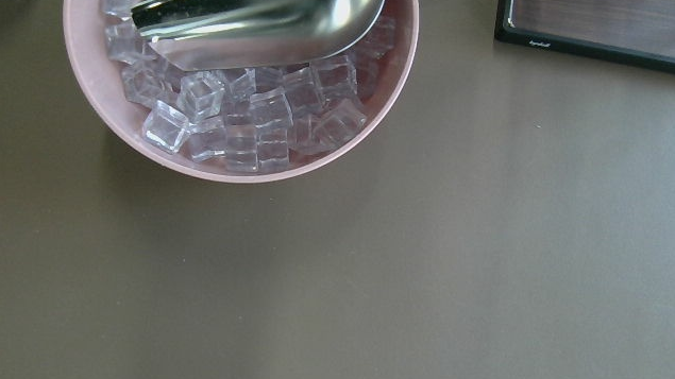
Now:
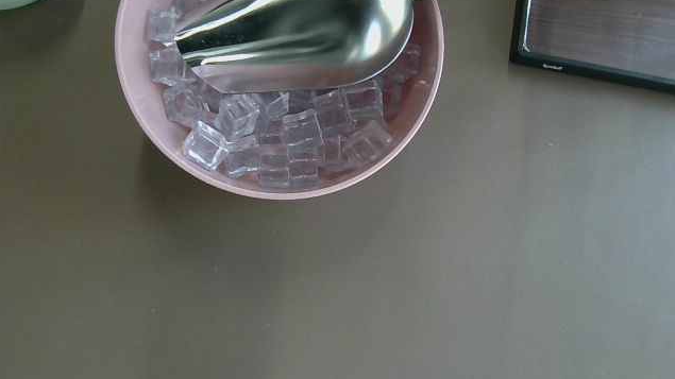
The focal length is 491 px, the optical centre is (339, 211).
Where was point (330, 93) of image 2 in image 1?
[300, 71]
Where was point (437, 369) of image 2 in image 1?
[418, 363]
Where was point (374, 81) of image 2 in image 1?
[346, 56]
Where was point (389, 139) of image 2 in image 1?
[363, 119]
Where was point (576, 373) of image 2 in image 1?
[564, 365]
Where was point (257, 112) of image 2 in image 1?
[222, 90]
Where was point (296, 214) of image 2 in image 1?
[269, 201]
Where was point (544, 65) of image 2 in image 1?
[531, 42]
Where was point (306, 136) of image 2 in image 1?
[275, 117]
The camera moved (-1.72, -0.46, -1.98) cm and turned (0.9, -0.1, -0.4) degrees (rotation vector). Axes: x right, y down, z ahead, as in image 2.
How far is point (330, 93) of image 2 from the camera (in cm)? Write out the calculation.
Match in image 1: (300, 71)
Lens distortion: small
Corrected for the turn = (300, 71) rotated by (-0.9, 0.1, 0.4) degrees = (302, 79)
Disparity in x = 302 − 330 = -28 px
Pixels from centre = 302 − 339 = -37 px
Depth = (focal length × move right − pixels from centre × move ahead) / disparity = (491 × (-1.72) − (-37) × (-1.98)) / (-28) = (-844.52 − 73.26) / (-28) = -917.78 / (-28) = 32.8 cm
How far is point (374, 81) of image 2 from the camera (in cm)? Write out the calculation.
Match in image 1: (346, 56)
Lens distortion: small
Corrected for the turn = (346, 56) rotated by (-0.9, 0.1, 0.4) degrees = (348, 64)
Disparity in x = 348 − 374 = -26 px
Pixels from centre = 348 − 339 = 9 px
Depth = (focal length × move right − pixels from centre × move ahead) / disparity = (491 × (-1.72) − 9 × (-1.98)) / (-26) = (-844.52 − (-17.82)) / (-26) = -826.7 / (-26) = 31.8 cm
